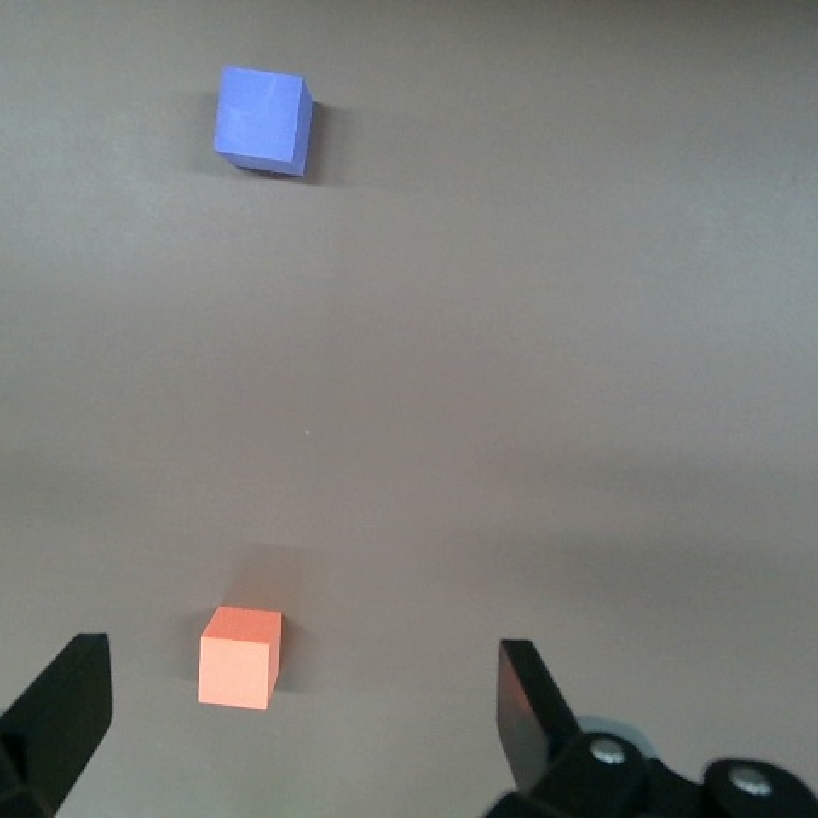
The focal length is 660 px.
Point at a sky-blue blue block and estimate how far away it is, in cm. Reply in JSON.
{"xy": [264, 109], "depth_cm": 47.8}
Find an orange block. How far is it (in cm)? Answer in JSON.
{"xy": [241, 639], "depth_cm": 57.0}
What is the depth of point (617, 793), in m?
0.10
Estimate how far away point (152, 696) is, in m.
0.64
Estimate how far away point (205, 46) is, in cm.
53.2
